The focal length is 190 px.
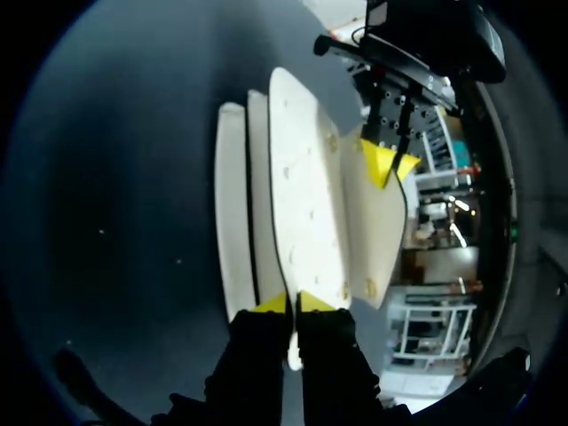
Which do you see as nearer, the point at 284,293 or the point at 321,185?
the point at 284,293

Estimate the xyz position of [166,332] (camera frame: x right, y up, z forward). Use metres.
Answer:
(-0.081, -0.072, 0.085)

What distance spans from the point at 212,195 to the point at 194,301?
7.5 cm

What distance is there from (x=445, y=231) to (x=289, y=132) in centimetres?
434.8

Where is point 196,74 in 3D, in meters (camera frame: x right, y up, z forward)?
(-0.083, 0.126, 0.111)

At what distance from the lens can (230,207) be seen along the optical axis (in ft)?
0.428

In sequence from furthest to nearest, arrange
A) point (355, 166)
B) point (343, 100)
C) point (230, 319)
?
1. point (343, 100)
2. point (355, 166)
3. point (230, 319)

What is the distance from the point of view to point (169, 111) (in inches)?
3.84

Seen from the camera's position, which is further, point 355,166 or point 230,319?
point 355,166

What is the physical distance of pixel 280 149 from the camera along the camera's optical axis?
0.105 metres

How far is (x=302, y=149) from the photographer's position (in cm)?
12.3

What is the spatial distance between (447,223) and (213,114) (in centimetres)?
435.7

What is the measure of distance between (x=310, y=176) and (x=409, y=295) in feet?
11.037

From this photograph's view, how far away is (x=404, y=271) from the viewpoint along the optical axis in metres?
3.711

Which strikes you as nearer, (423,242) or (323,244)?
(323,244)

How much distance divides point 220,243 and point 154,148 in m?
0.081

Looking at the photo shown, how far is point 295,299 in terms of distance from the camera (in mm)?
100

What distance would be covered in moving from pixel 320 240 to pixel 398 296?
3450 mm

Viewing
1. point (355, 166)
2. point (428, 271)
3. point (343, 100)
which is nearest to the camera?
point (355, 166)

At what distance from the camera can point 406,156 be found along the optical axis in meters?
0.124

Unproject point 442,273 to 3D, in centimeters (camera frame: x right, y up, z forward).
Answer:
(332.2, -117.9, 307.1)

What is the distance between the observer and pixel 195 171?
4.57 inches

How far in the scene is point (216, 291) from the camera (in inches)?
4.73
